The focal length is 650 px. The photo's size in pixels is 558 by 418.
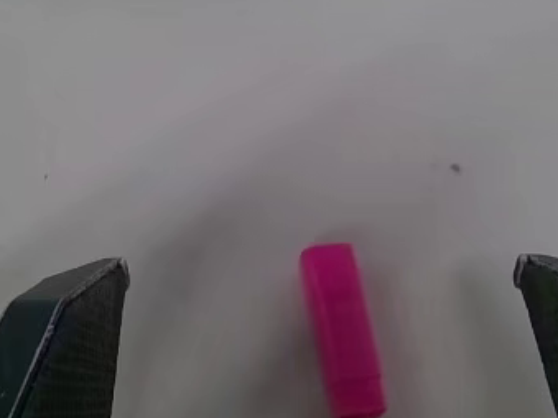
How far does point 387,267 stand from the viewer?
131mm

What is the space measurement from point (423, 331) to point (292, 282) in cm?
2.7

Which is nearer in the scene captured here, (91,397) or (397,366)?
(91,397)

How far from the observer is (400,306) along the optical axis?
12.7 cm

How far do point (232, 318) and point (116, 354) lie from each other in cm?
3.5

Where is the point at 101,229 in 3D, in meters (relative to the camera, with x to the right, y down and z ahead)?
(-0.038, 0.004, 0.136)

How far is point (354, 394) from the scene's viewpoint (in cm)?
11.1

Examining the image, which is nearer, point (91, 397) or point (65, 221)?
point (91, 397)

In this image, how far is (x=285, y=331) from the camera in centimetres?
12.4

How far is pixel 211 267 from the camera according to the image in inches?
5.16

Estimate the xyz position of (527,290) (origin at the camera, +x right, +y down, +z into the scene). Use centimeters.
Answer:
(3.8, 1.3, 10.3)

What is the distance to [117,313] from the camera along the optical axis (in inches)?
3.73

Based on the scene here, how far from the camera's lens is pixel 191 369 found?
0.389 feet

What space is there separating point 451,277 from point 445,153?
30 millimetres

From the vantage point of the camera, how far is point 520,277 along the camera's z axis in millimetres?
105

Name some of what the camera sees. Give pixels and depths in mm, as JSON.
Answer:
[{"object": "cap", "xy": [341, 333], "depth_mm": 117}]

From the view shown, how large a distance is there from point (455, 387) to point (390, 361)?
1.2 cm
